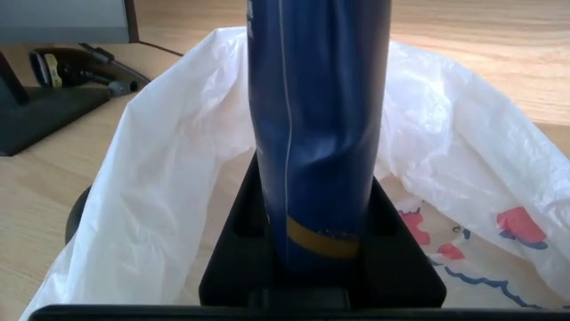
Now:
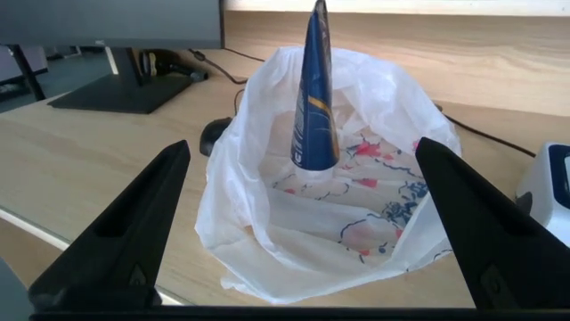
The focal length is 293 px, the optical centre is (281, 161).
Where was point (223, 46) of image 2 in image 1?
[134, 38]
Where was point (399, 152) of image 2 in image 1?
[466, 234]
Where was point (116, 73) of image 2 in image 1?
out of view
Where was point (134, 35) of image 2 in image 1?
out of view
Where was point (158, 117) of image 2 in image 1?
[28, 160]
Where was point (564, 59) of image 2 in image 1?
out of view
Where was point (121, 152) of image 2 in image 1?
out of view
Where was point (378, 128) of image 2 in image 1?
[421, 186]
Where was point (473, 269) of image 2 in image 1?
on the gripper
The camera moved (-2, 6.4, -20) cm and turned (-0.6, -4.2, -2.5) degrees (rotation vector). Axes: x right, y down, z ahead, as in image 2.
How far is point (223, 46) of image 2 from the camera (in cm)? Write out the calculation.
In image 1: (134, 38)
Lens distortion: small
Corrected for the turn = (134, 38) rotated by (0.6, 4.2, 2.5) degrees = (165, 33)
Disparity in x = 165 - 223 = -58 px
Pixels from centre = 165 - 281 = -116 px
Depth = (focal length * move right - pixels from centre * move ahead) / disparity = (293 * (-2) - (-116) * (-20)) / (-58) = (-586 - 2320) / (-58) = -2906 / (-58) = 50.1 cm
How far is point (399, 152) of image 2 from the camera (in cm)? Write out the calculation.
In image 1: (466, 234)
Lens distortion: small
Corrected for the turn = (466, 234) rotated by (0.6, 4.2, 2.5) degrees = (493, 243)
Disparity in x = 493 - 399 = 94 px
Pixels from centre = 493 - 281 = 212 px
Depth = (focal length * move right - pixels from centre * move ahead) / disparity = (293 * (-2) - 212 * (-20)) / 94 = (-586 - (-4240)) / 94 = 3654 / 94 = 38.9 cm
